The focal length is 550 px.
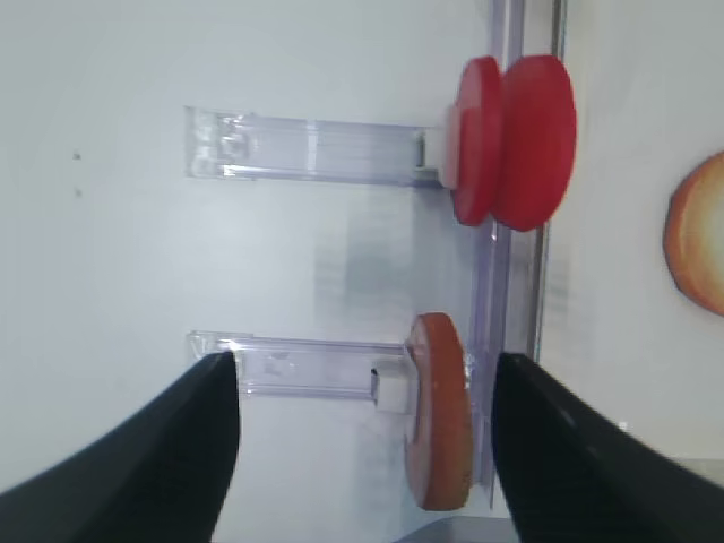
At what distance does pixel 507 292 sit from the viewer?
0.33 metres

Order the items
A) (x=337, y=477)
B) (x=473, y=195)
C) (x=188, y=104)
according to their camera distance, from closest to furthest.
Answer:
1. (x=473, y=195)
2. (x=188, y=104)
3. (x=337, y=477)

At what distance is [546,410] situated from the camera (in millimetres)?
91

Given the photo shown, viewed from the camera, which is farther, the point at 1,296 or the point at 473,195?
the point at 1,296

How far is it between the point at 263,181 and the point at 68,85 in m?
0.12

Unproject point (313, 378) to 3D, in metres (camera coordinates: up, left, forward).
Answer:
(-0.080, 0.030, 0.334)

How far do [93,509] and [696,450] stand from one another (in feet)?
1.26

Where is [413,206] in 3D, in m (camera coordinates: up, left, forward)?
(0.024, -0.030, 0.328)

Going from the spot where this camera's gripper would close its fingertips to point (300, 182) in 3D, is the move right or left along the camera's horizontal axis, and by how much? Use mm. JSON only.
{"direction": "left", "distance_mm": 38}

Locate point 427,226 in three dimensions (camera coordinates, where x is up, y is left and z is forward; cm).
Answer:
(1.2, -3.8, 33.0)

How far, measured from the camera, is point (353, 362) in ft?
1.10

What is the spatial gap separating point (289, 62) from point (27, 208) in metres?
0.17

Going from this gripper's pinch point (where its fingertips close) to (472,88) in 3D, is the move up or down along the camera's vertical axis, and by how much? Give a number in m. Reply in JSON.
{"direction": "up", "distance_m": 0.102}

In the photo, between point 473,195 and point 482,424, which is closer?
point 473,195

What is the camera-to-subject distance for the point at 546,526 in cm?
9.1

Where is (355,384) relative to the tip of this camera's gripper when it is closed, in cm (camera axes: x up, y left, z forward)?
(-5.5, 0.5, 21.4)

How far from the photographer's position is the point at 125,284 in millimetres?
325

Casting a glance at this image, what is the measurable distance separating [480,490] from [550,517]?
281 mm

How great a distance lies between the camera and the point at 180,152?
318 mm

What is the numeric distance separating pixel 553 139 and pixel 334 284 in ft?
0.49

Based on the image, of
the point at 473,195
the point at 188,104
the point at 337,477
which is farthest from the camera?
the point at 337,477

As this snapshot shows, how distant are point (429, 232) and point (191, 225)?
139mm

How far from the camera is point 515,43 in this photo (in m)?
0.32

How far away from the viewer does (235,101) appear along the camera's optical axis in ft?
1.04

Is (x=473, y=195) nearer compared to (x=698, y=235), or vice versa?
(x=473, y=195)

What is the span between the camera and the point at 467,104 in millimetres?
268

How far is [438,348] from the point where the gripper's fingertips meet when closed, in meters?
0.14
